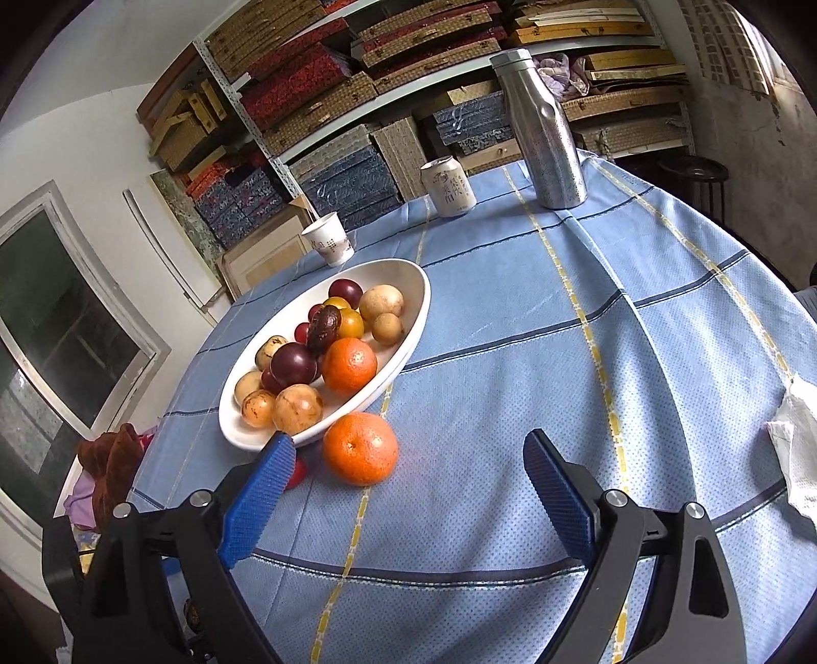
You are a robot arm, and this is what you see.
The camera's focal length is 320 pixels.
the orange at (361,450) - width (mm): 46
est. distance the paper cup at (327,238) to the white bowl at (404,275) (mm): 252
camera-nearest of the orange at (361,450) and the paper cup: orange
